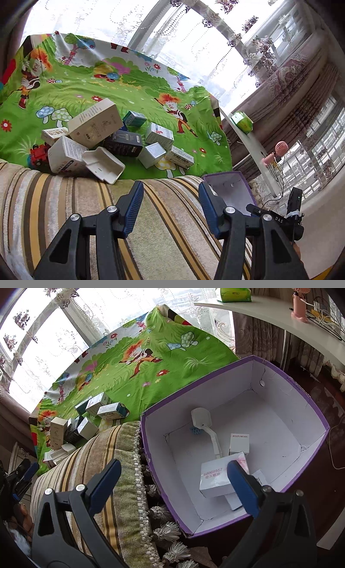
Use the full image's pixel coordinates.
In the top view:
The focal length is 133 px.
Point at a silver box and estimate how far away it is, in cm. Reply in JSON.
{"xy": [151, 154], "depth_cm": 27.1}
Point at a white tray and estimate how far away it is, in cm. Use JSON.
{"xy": [103, 164], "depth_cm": 21.3}
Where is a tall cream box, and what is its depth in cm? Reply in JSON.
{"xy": [94, 124], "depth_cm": 19.5}
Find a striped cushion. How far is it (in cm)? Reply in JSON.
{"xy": [71, 206], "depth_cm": 10.0}
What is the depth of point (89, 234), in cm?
6.3
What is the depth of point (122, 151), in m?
0.262
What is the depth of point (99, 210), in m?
0.116
